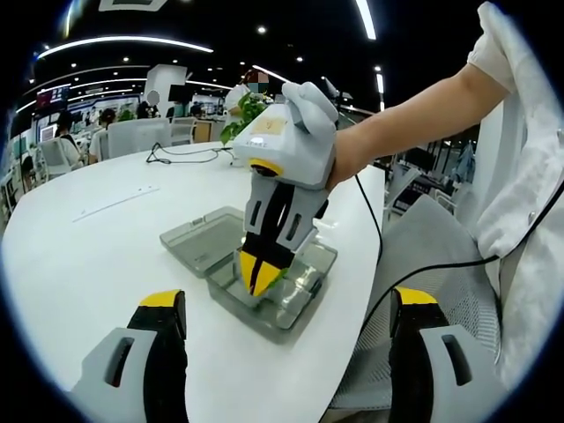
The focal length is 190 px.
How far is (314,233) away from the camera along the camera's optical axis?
17.0 cm

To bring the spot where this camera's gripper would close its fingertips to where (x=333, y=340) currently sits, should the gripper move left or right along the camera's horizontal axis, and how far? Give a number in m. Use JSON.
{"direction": "right", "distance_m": 0.055}

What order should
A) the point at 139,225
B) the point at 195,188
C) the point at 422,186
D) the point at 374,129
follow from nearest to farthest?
the point at 374,129 → the point at 139,225 → the point at 195,188 → the point at 422,186

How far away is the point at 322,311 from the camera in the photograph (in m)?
0.22

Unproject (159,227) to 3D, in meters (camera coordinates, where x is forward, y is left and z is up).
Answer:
(0.301, 0.248, -0.033)

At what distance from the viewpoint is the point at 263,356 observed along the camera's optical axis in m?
0.15

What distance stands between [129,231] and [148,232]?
4.8cm

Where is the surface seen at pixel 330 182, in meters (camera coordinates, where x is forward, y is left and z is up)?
(0.175, -0.044, 0.027)

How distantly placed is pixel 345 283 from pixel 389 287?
0.08m

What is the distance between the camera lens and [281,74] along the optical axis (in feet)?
13.69

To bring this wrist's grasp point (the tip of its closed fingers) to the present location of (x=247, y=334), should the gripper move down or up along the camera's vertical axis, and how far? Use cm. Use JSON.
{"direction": "down", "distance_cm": 8.2}

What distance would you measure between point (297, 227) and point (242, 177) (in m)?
0.51

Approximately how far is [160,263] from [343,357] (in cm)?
28.5

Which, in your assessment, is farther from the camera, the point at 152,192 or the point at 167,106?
the point at 167,106

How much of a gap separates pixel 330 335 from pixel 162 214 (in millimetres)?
387

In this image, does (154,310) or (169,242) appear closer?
(154,310)

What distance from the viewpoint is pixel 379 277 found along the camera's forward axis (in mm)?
302

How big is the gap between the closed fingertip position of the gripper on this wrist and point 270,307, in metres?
0.12

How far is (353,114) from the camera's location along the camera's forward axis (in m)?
4.40

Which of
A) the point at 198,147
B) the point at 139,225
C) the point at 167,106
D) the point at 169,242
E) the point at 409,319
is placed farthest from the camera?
the point at 167,106

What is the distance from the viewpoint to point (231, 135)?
637 millimetres

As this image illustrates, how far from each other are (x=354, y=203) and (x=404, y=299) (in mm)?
566

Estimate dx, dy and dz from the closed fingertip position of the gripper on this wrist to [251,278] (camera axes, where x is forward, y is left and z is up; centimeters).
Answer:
(6.5, 3.9, -1.1)

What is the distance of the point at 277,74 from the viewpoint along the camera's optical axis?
419.8 centimetres

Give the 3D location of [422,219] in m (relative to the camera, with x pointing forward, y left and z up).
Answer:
(0.304, -0.279, -0.019)

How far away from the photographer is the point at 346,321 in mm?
209

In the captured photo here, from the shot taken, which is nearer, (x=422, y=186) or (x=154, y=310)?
(x=154, y=310)
